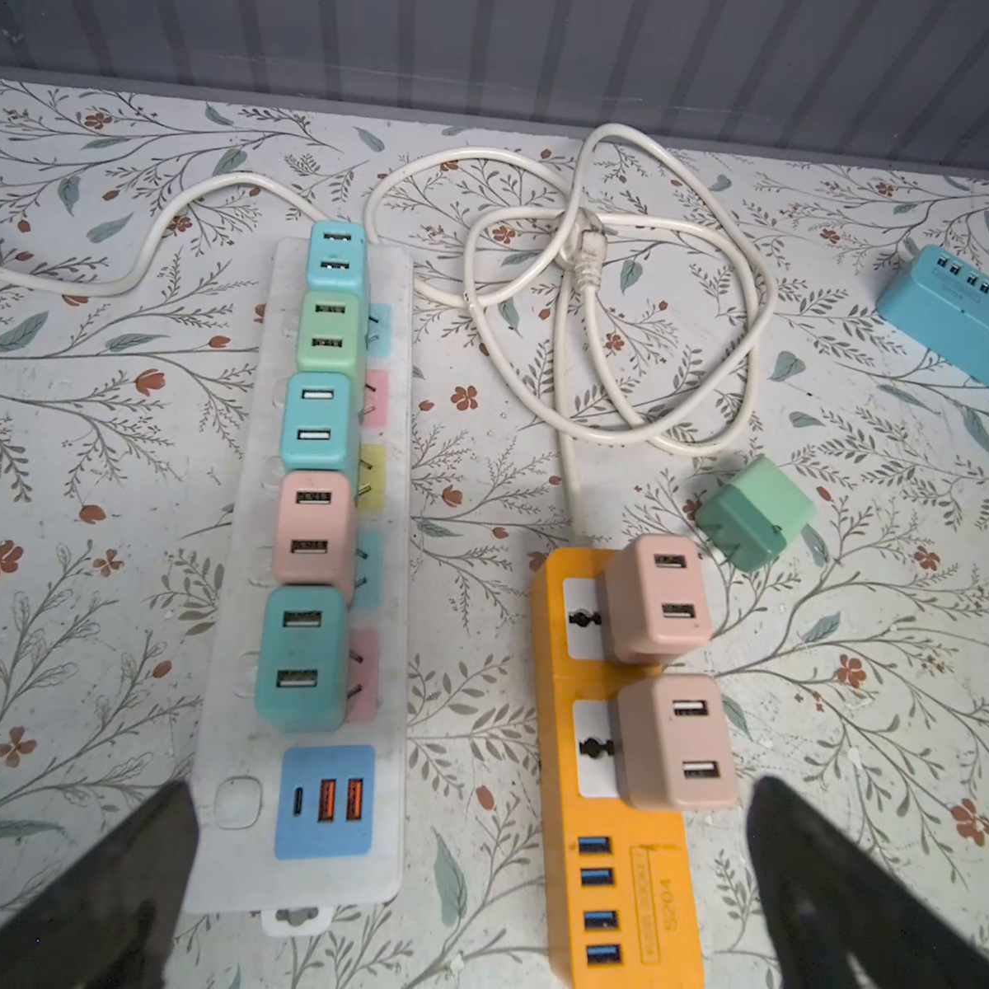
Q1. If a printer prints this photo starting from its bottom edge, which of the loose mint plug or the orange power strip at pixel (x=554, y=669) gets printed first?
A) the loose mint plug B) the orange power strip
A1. B) the orange power strip

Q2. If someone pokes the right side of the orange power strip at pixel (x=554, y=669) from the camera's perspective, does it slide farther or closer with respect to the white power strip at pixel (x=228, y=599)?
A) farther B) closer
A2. B) closer

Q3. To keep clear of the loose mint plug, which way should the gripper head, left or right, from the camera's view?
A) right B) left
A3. B) left

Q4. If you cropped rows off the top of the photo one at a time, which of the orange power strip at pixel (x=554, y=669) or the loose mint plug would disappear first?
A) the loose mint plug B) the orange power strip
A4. A) the loose mint plug

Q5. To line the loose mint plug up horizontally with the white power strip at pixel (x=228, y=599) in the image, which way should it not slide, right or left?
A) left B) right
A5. B) right

